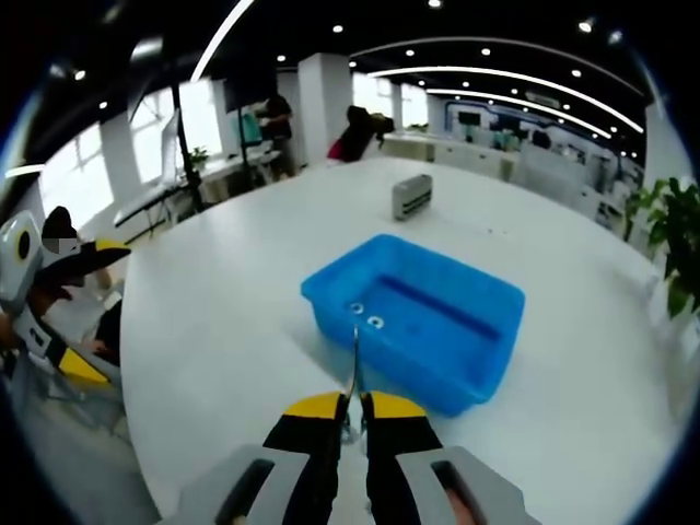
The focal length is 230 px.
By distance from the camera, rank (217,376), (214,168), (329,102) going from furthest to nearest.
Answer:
(329,102)
(214,168)
(217,376)

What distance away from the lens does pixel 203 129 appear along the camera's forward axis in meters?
2.548

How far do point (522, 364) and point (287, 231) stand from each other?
0.411 metres

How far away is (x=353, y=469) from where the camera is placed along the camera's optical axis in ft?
0.394

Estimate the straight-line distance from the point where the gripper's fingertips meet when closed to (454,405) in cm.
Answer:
7.7

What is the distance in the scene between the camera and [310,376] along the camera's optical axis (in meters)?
0.184

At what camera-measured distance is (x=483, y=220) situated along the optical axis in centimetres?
42.5

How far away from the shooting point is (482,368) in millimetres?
174

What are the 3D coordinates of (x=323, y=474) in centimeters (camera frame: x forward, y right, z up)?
(4.6, -0.8, -5.4)

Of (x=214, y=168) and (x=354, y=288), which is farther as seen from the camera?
(x=214, y=168)

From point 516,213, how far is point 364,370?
21.77 inches

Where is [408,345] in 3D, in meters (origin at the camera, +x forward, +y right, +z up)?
(0.204, 0.051, -0.062)

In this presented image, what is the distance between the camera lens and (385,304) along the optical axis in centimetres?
24.6

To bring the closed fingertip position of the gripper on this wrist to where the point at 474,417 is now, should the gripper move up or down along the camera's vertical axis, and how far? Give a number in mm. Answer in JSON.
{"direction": "down", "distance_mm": 49}

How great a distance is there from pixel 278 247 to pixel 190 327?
18.9cm

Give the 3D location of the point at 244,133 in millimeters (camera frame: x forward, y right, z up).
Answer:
(1300, -788, 1048)

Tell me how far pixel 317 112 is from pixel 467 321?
3.820m

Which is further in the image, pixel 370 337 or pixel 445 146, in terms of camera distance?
pixel 445 146

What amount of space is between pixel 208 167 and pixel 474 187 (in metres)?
2.561

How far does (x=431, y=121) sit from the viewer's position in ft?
14.874

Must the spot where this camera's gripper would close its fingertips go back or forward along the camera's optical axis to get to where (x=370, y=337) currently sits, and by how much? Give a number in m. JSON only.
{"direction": "forward", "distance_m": 0.035}

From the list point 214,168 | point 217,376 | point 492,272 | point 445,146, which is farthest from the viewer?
point 445,146

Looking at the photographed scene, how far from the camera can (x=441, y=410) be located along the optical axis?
15.0cm

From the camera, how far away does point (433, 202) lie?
49.8 centimetres

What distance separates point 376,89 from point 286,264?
214.81 inches

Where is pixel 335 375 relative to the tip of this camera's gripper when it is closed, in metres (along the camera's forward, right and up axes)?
(0.059, -0.019, -0.021)

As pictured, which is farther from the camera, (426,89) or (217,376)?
(426,89)
